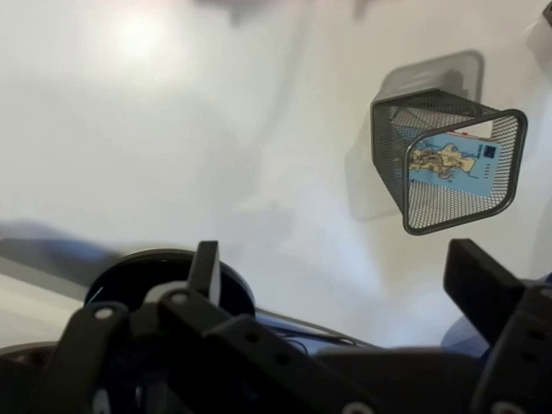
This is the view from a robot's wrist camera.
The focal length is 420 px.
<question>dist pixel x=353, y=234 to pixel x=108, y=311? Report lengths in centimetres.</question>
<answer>About 41 centimetres.</answer>
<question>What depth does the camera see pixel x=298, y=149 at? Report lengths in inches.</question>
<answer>I'd say 17 inches.</answer>
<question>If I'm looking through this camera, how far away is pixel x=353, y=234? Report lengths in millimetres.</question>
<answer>Somewhere near 489 millimetres.</answer>
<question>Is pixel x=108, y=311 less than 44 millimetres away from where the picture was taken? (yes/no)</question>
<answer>No.</answer>
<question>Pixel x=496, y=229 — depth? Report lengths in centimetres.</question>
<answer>Somewhere near 53 centimetres.</answer>
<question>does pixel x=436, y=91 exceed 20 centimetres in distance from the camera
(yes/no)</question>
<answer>Yes.</answer>
